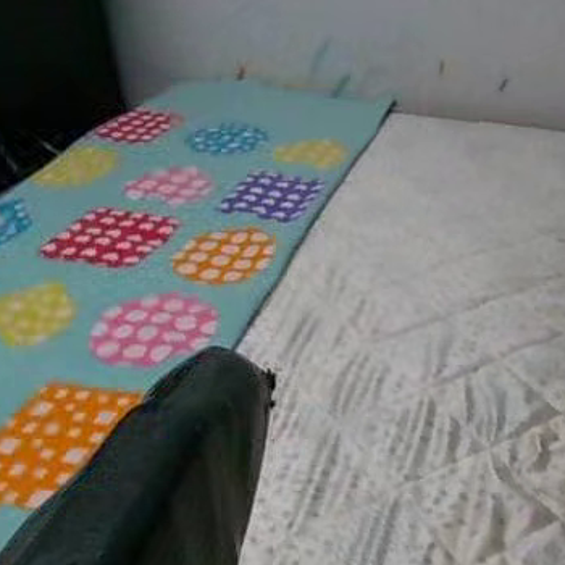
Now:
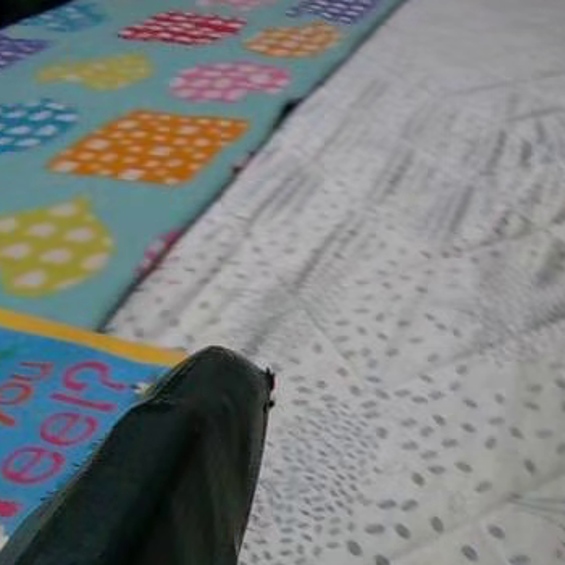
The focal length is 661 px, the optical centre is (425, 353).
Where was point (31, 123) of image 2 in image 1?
out of view
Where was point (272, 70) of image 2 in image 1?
[199, 307]
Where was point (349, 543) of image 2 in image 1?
out of view
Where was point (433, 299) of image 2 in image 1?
out of view
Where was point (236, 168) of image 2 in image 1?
hidden
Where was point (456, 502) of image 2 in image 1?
out of view
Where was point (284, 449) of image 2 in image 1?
out of view
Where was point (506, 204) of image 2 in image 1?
[430, 528]
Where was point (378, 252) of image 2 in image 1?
out of view
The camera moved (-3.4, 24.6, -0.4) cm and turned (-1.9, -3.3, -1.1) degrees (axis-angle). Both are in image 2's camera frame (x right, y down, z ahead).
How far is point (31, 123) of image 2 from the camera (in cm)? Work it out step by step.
Same point in image 1: out of view, so can't triangulate
Estimated depth: about 64.0 cm
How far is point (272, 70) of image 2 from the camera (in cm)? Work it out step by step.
Same point in image 1: (199, 307)
Lens distortion: small
Without the rotation = (199, 307) rotated by (1.9, 3.3, 1.1) degrees = (241, 282)
Disparity in y = 282 - 70 = 212 px
Pixels from centre = 282 - 353 = -71 px
Depth = (focal length * move down - pixels from centre * move ahead) / disparity = (661 * 24.6 - (-71) * (-0.4)) / 212 = (16260.6 - 28.4) / 212 = 16232.2 / 212 = 76.6 cm
